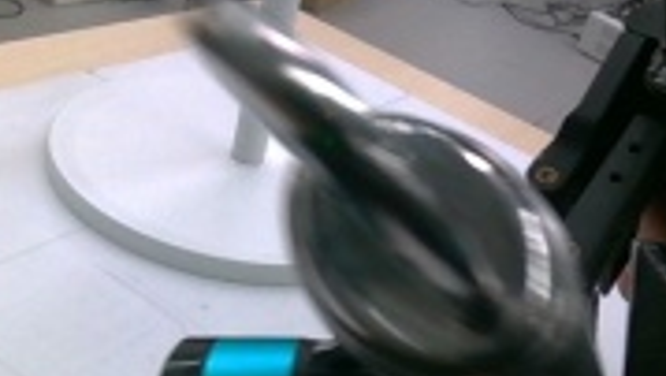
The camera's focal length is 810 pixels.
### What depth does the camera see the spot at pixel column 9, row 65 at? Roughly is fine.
It's about 54 centimeters away.

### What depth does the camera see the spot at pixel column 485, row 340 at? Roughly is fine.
It's about 7 centimeters away.

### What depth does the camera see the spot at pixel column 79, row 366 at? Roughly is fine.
It's about 33 centimeters away.

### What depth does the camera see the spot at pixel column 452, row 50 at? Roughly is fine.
It's about 274 centimeters away.

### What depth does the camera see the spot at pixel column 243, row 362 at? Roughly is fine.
It's about 9 centimeters away.

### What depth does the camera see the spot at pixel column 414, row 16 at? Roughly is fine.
It's about 295 centimeters away.

